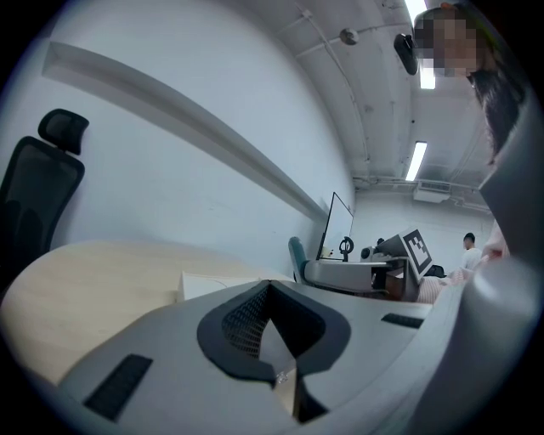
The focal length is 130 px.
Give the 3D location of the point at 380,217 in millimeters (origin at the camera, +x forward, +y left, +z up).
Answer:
(3056, -3169, -70)

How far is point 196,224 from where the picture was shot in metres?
0.742

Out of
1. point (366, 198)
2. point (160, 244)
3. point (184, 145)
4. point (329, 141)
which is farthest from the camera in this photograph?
point (366, 198)

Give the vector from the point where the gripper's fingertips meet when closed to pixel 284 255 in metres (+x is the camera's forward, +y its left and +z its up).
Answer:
(1.340, -0.147, -0.412)

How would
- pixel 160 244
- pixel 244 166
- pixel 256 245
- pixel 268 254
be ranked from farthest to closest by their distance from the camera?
pixel 268 254 > pixel 256 245 > pixel 244 166 > pixel 160 244

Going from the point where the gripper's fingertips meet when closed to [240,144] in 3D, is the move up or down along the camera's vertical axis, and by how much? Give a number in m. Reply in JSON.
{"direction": "up", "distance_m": 0.546}

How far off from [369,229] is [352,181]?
4.882 feet

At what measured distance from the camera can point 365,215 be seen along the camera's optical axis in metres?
3.327

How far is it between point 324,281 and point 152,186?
840 millimetres

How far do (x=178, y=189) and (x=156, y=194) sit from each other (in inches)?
5.05

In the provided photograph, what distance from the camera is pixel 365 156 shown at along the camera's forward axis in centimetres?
213.9

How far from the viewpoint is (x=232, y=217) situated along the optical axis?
3.031 feet

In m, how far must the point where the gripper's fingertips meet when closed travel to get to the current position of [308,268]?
0.041

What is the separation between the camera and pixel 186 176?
663 millimetres

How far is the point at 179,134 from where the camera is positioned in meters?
0.585

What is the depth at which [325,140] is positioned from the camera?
1.645 metres

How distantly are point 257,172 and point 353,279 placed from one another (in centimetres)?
103.9

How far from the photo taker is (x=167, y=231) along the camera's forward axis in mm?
617

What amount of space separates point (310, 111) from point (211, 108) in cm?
130.3

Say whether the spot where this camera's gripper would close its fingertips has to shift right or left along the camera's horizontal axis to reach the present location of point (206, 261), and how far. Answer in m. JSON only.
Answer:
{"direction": "left", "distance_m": 0.337}

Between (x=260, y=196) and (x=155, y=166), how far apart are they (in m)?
0.781

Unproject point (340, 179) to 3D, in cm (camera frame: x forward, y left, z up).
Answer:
(224.0, -133.3, 69.1)

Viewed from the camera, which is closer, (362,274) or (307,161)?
(362,274)

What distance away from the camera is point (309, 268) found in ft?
0.432

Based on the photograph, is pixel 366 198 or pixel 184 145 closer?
pixel 184 145

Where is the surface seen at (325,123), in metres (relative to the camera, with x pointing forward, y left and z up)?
(1.626, -0.841, 1.410)

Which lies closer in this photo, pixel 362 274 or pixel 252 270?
pixel 362 274
